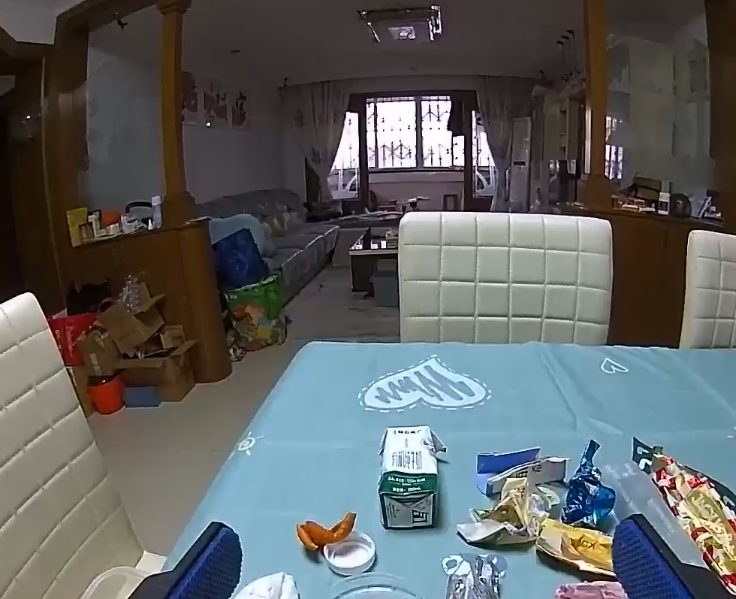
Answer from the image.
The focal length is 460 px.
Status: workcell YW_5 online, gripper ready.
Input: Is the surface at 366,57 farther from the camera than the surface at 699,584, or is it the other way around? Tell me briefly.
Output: The surface at 366,57, I'd say.
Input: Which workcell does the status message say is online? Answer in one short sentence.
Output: The workcell online is YW_5.
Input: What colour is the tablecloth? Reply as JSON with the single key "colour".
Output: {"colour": "light blue"}
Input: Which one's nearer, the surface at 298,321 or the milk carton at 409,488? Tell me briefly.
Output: It's the milk carton at 409,488.
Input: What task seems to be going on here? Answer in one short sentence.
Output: The gripper seems to be clearing rubbish off a dining table.
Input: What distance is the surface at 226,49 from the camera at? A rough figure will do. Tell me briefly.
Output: The surface at 226,49 sits about 3.9 m away.
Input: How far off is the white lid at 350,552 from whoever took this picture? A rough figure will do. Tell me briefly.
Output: Around 0.3 m.
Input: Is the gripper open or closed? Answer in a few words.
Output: It is open.
